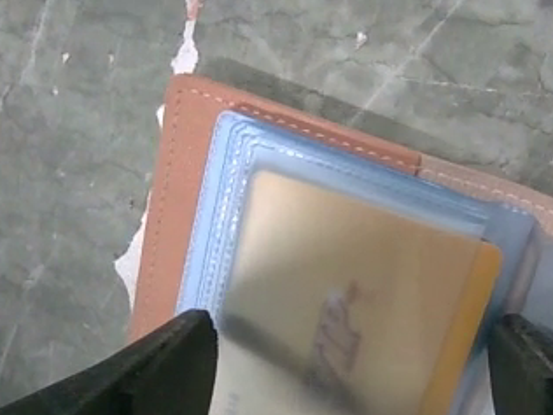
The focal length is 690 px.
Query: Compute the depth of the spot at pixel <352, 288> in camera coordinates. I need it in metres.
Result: 0.146 m.
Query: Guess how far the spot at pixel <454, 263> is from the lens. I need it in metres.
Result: 0.136 m.
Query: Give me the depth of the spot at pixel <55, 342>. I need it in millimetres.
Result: 207 mm.
